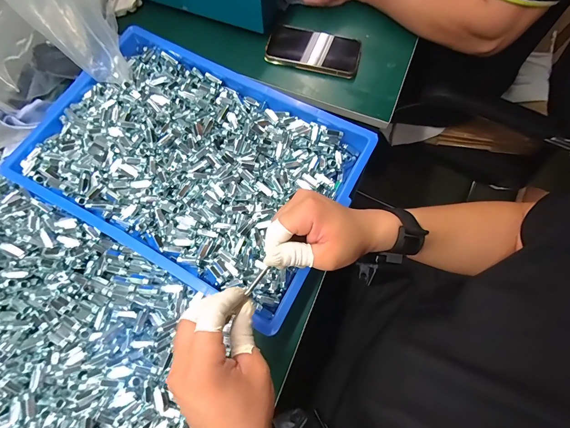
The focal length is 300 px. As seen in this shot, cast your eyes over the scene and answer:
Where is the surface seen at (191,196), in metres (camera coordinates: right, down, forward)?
(-0.121, -0.023, 0.391)

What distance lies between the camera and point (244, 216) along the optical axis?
37.9 centimetres

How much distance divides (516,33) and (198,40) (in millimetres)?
509

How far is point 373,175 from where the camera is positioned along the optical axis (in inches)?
47.98

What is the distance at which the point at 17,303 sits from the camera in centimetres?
37.2

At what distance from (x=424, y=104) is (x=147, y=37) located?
22.60 inches

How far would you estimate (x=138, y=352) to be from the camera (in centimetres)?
34.5

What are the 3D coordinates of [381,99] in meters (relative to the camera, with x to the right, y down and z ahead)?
(0.153, -0.181, 0.474)

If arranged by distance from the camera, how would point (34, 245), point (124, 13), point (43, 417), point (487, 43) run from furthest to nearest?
point (124, 13)
point (487, 43)
point (34, 245)
point (43, 417)

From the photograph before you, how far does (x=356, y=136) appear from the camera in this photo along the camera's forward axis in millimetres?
411

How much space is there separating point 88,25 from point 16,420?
1.633ft

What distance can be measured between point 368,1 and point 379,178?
77.2 centimetres

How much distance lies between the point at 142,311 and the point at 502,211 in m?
0.460

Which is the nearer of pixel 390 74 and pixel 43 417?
pixel 43 417

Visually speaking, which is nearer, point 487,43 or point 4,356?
point 4,356

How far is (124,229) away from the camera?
15.32 inches

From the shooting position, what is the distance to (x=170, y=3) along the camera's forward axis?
52.0 cm

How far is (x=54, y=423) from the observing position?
316 mm

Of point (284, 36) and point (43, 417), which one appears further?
point (284, 36)

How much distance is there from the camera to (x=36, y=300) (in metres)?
0.366

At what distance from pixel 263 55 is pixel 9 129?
39.9 cm

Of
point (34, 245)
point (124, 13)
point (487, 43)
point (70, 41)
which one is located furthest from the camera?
point (124, 13)

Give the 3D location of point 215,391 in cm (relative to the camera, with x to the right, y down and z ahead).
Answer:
(-5.1, 13.0, 21.9)
